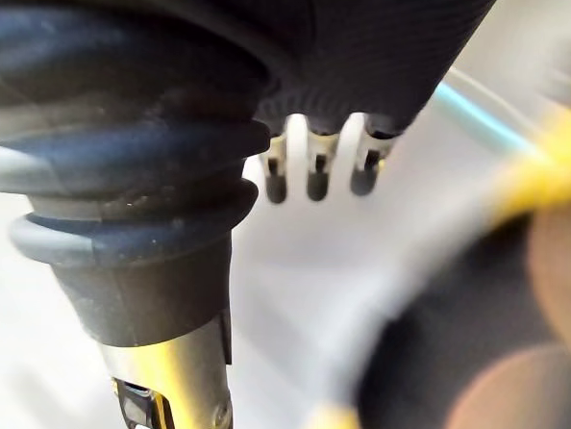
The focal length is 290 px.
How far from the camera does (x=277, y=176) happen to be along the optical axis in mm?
159

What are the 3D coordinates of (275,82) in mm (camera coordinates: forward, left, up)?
(65, 2, 29)

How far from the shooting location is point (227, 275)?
0.07 meters

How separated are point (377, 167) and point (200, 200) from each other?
11.2cm

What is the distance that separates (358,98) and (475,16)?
0.03 meters

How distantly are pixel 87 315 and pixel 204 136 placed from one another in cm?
4.4

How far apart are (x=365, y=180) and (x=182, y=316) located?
0.12 meters

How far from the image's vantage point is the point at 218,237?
0.210 feet

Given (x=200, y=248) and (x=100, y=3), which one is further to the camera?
(x=200, y=248)

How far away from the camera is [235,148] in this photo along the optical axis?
0.06 m

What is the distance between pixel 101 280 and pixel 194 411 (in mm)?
46

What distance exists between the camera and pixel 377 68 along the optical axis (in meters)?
0.07

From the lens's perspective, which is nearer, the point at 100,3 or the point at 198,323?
the point at 100,3

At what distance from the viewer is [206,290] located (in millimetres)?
66

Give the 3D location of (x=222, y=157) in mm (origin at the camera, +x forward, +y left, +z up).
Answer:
(59, 13, 11)

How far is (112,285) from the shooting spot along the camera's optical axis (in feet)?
0.18

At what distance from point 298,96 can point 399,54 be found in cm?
2.4

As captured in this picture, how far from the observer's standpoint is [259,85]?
0.06 m

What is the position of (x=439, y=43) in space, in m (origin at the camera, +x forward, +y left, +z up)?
(0.060, -0.031, 0.034)

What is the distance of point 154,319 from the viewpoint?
60 mm

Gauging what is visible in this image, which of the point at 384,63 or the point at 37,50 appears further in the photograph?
the point at 384,63
